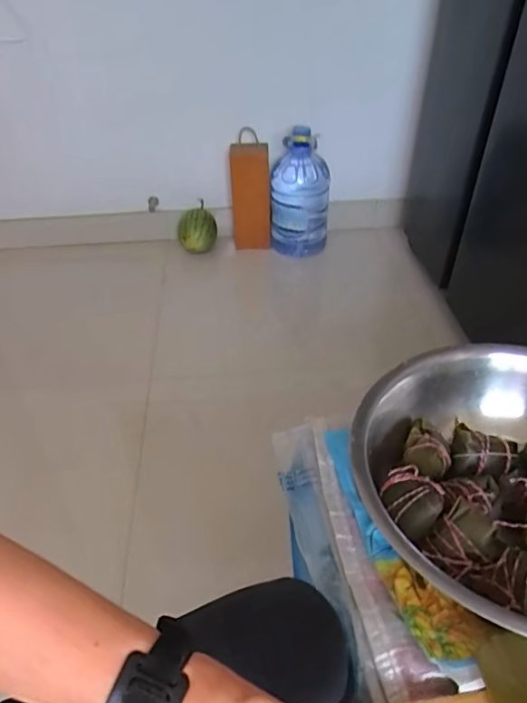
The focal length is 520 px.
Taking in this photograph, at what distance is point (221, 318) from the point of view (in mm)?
1938

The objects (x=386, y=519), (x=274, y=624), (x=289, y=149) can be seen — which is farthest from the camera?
(x=289, y=149)

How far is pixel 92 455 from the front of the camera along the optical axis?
1733 millimetres

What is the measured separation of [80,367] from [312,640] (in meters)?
1.70

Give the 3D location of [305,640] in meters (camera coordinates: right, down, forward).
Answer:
(0.037, 0.252, 0.450)

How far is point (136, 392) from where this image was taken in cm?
177.2

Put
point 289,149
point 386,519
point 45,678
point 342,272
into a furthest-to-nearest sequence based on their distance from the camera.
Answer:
1. point 342,272
2. point 289,149
3. point 386,519
4. point 45,678

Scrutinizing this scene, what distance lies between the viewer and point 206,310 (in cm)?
191.9

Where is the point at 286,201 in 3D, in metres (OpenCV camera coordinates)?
(0.083, -0.540, 1.857)

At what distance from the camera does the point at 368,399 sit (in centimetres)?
63.0

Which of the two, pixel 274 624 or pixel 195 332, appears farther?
pixel 195 332

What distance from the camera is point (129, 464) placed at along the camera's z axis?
1.74m

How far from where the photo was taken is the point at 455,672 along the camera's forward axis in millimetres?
453

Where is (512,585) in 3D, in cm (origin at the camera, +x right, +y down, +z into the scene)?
(24.7, 23.2, 51.0)

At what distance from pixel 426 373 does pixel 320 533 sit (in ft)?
0.85

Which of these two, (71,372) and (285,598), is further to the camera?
(71,372)

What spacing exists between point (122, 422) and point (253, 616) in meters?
1.37

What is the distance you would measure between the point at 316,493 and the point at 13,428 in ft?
4.62

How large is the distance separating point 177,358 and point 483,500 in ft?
4.70

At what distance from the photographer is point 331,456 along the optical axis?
67.9 centimetres

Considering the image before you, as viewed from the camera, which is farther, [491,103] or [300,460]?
[491,103]

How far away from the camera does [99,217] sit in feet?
6.66

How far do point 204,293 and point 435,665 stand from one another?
160.9cm
